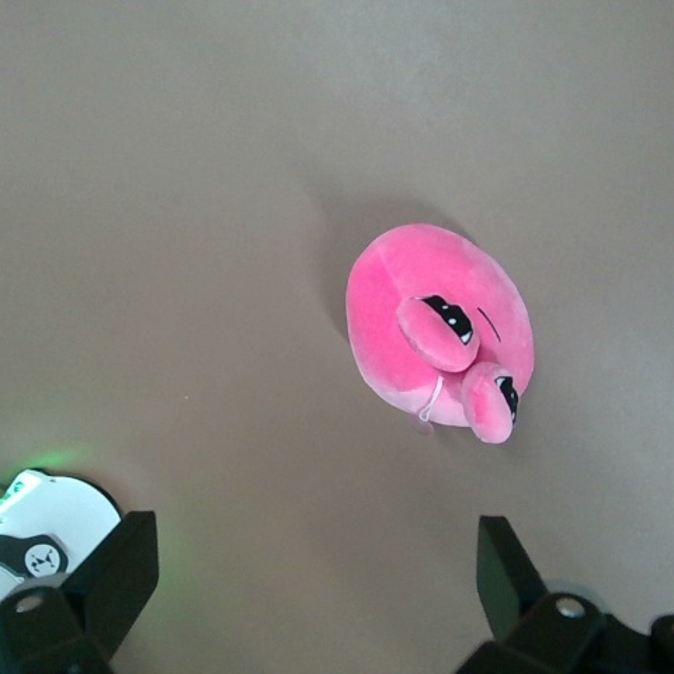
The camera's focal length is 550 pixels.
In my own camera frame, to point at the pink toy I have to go up.
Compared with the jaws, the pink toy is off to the right.
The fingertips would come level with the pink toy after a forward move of 205 mm.
